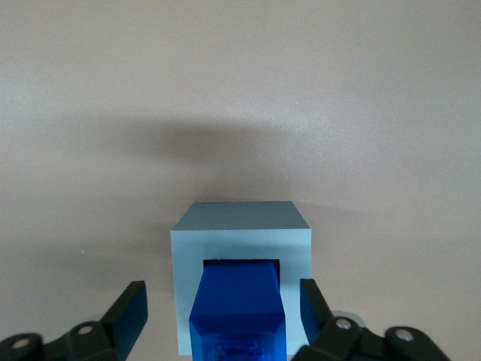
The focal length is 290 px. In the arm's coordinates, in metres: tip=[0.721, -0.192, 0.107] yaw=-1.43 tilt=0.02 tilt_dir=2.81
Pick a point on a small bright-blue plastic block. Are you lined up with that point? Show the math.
Small bright-blue plastic block: pixel (239, 312)
Where the gripper would land: (225, 280)
Error right in the image ≈ 0.007 m
Error up in the image ≈ -0.004 m
Image right, in the arm's axes = (cos(yaw), sin(yaw)) = (cos(-1.43), sin(-1.43)) = (0.140, -0.990)
Image up, in the arm's axes = (-sin(yaw), cos(yaw)) = (0.990, 0.140)
Move = error right * image right + error up * image up = 0.007 * (0.140, -0.990) + (-0.004) * (0.990, 0.140) = (-0.003, -0.007) m
Goal = tip + move = (0.721, -0.192) + (-0.003, -0.007) = (0.718, -0.199) m
Length of the move = sqrt((-0.003)^2 + (-0.007)^2) = 0.008 m
Lined up (within 0.02 m)? 0.008 < 0.02, so yes
